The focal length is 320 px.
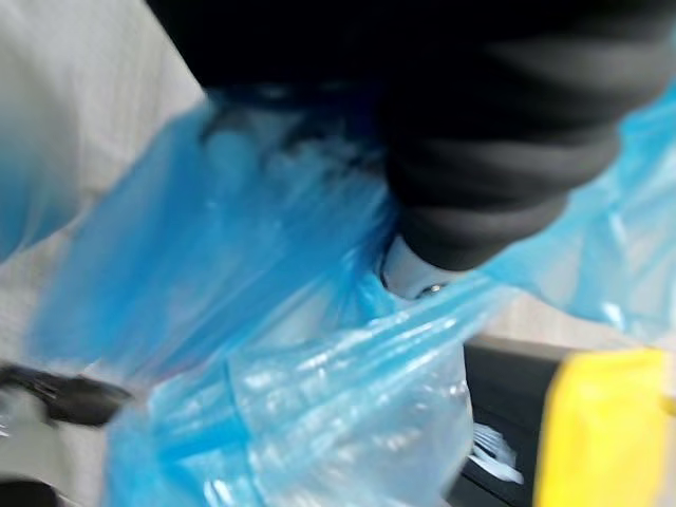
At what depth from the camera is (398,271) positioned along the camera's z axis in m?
0.09

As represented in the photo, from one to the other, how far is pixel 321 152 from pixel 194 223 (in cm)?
5.7

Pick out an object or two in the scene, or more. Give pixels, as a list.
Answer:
- bag (265, 350)

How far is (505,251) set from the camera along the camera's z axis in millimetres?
113

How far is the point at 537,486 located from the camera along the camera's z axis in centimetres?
38.2

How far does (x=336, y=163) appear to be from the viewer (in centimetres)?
8.2

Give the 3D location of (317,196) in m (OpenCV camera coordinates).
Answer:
(-0.008, -0.018, 0.089)

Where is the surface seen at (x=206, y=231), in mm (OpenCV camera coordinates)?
(-49, -10, 110)

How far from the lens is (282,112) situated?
7.6 centimetres

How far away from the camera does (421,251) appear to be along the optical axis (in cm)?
7.3

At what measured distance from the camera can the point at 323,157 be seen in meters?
0.08

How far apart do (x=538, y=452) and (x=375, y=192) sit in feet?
1.49

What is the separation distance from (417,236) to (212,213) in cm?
7.1

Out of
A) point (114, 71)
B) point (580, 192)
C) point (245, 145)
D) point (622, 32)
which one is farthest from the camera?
point (114, 71)

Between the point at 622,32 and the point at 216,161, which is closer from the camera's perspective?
the point at 622,32

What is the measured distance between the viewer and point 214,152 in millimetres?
89

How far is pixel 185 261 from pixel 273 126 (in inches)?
2.58

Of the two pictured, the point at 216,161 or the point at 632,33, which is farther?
the point at 216,161
